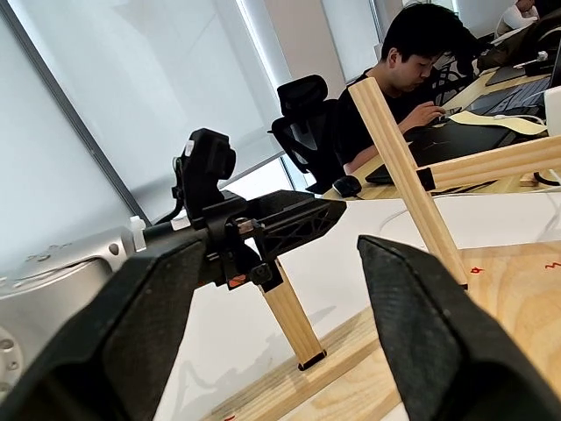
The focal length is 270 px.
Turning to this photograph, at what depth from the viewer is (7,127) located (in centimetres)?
99.0

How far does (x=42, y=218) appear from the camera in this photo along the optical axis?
3.503 ft

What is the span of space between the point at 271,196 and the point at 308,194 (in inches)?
1.15

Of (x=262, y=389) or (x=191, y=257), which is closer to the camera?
(x=191, y=257)

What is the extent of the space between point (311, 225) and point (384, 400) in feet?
0.480

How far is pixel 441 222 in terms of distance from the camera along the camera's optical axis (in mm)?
243

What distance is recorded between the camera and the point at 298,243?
18.6cm

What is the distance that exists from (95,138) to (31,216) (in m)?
0.403

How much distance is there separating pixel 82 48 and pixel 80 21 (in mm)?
114

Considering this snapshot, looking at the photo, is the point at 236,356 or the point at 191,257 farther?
the point at 236,356

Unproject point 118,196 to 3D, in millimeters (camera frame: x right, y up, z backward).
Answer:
(-740, 135, -1225)

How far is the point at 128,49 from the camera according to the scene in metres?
1.226

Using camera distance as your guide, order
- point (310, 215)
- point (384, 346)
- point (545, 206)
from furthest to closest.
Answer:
point (545, 206), point (310, 215), point (384, 346)

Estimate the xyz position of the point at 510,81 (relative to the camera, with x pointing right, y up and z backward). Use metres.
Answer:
(0.814, 0.513, -0.931)

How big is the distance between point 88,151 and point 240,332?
119.2cm

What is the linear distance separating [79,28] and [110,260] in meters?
1.487

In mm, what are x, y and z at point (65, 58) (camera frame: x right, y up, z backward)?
(-885, 692, -1084)

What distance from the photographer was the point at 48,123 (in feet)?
3.491

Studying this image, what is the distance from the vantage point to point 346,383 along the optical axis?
23.2 centimetres

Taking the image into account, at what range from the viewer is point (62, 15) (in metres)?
1.068

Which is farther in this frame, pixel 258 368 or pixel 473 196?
pixel 473 196

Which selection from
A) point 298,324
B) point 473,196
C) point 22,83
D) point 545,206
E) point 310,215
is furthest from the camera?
point 22,83

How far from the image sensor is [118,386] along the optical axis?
0.182 ft
